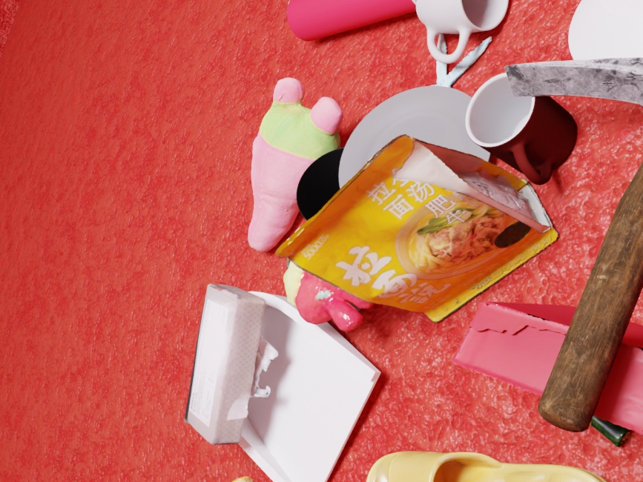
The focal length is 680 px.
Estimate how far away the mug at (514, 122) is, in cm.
64.4
